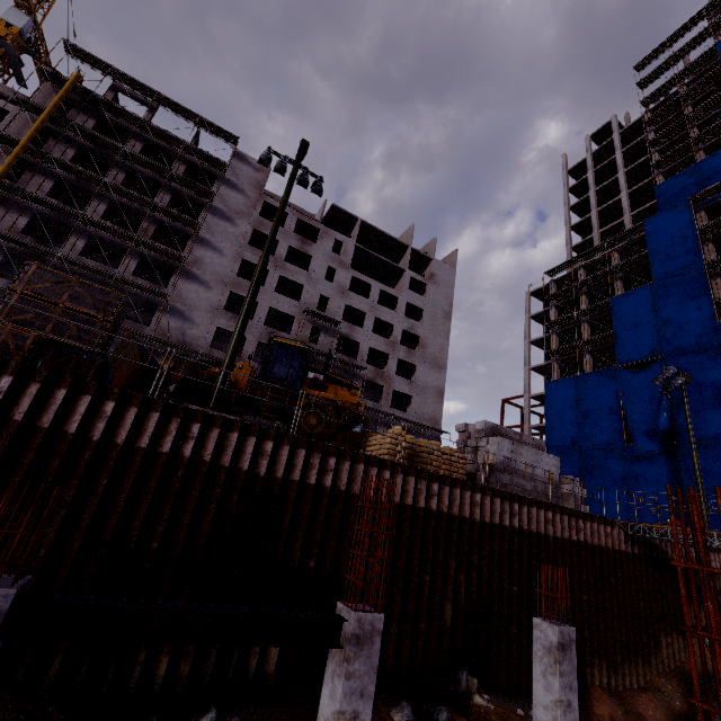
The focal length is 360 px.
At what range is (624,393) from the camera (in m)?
34.4

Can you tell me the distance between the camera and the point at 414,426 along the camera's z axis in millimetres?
41438

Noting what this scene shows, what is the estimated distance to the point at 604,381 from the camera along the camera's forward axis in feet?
120

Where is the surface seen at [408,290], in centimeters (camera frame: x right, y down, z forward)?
(623, -916, 4691)

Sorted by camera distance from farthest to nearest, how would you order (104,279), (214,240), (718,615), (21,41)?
(21,41)
(214,240)
(104,279)
(718,615)

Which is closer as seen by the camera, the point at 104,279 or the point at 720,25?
the point at 104,279

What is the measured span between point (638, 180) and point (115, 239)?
65471 millimetres

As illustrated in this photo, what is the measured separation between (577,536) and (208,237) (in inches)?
1479

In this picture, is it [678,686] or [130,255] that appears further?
[130,255]

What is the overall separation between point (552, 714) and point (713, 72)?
214 feet

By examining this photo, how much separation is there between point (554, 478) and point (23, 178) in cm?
4400

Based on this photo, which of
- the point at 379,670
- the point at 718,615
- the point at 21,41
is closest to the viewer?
the point at 718,615

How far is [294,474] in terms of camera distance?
408 inches

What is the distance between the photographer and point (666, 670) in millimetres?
15695

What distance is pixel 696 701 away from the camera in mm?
2326

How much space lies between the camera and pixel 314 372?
15.1 m

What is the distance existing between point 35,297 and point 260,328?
26771mm

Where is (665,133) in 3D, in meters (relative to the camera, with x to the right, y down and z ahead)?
(38.07, -28.36, 45.03)

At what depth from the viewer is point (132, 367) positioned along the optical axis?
497 inches

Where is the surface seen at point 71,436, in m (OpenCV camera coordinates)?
(-6.56, 1.73, 8.18)

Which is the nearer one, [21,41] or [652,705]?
[652,705]

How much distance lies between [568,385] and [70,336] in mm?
43493

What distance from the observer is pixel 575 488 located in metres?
16.9
